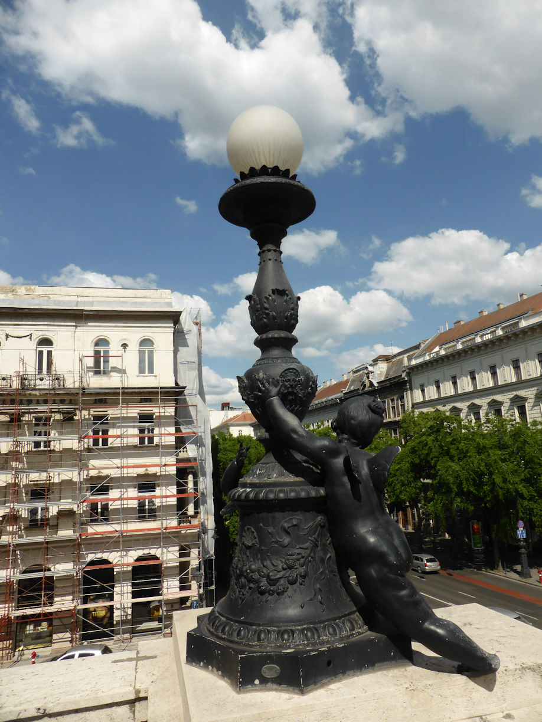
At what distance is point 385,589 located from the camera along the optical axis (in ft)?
9.87

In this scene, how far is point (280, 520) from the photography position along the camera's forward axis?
3318 millimetres

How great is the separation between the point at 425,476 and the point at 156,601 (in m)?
15.0

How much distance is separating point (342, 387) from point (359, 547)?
183ft

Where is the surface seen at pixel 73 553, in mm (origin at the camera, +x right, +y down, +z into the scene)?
(-7708, 7501, 18641)

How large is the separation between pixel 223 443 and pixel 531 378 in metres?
22.3

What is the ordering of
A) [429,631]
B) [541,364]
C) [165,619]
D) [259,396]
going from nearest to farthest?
[429,631] < [259,396] < [165,619] < [541,364]

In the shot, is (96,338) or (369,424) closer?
(369,424)

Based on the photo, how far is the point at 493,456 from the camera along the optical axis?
2230cm

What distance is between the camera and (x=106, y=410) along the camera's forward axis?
68.4 feet

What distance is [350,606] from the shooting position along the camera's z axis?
3328 millimetres

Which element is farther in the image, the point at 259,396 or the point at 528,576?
the point at 528,576

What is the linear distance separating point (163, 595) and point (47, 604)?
4.74 meters

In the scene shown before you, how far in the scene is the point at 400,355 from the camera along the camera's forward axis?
4534 cm

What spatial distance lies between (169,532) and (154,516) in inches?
36.5

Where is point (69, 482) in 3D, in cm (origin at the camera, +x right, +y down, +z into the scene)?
(-836, 506, 1981)

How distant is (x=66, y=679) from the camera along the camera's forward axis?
3404mm

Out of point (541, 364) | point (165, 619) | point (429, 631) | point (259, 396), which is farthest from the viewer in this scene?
point (541, 364)

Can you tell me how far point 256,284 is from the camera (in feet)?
13.0

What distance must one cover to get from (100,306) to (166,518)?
33.3 ft

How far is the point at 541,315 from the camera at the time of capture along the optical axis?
28.0 meters

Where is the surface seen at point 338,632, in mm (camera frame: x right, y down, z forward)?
(432, 1751, 3076)

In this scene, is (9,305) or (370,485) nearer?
(370,485)
